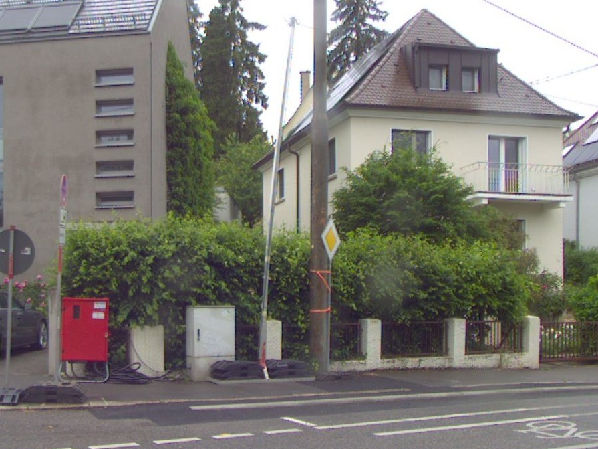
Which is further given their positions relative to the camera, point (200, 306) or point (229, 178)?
point (229, 178)

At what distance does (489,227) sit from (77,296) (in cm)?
1413

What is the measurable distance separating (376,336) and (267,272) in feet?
10.3

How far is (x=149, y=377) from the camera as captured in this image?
34.3 ft

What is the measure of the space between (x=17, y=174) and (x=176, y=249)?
350 inches

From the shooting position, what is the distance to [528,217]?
26.8m

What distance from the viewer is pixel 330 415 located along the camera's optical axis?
813 cm

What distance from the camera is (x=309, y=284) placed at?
40.8ft

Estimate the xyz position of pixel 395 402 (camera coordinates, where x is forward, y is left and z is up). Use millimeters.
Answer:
(9562, -1358, -2442)

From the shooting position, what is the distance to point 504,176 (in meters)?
25.5

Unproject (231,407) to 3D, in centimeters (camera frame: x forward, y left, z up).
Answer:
(811, 84, -221)

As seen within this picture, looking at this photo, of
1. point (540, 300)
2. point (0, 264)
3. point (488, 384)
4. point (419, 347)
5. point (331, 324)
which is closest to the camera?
point (0, 264)

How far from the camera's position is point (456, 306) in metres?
15.7

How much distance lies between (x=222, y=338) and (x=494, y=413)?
444 cm

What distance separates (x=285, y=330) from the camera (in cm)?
1252

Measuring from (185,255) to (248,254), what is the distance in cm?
150

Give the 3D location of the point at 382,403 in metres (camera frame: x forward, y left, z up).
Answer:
(9.48, -1.17, -2.44)

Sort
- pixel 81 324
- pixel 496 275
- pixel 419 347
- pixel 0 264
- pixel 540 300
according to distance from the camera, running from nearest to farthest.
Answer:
pixel 0 264, pixel 81 324, pixel 419 347, pixel 496 275, pixel 540 300

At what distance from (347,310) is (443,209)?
6.38m

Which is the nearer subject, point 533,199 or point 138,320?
point 138,320

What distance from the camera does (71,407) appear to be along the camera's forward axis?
25.6 feet

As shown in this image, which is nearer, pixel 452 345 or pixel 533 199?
pixel 452 345

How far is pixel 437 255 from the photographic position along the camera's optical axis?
1498 cm
